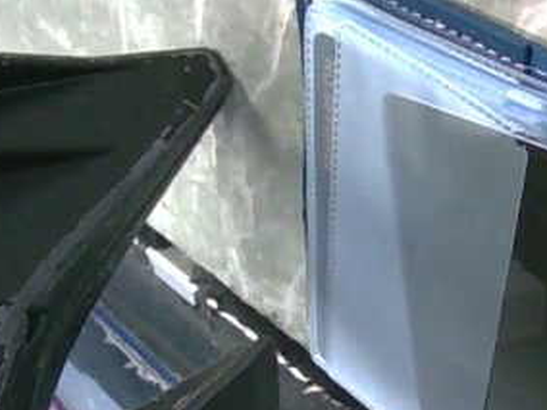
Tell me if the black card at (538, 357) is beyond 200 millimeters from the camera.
No

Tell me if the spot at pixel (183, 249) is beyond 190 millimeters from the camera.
Yes

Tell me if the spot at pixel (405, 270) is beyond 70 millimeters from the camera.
Yes

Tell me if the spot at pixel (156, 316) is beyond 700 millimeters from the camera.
No

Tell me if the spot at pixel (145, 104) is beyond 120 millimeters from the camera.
Yes

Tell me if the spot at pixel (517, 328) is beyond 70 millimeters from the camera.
Yes

